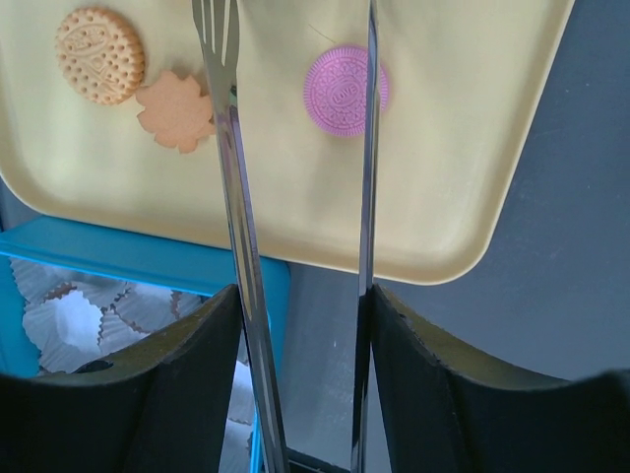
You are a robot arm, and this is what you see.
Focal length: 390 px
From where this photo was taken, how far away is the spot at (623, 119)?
0.192 metres
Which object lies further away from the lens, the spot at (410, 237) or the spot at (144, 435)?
the spot at (410, 237)
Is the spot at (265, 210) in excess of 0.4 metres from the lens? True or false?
false
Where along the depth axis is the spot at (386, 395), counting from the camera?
0.114 metres
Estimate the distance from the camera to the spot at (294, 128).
0.217 metres
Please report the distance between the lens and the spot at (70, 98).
0.229 metres
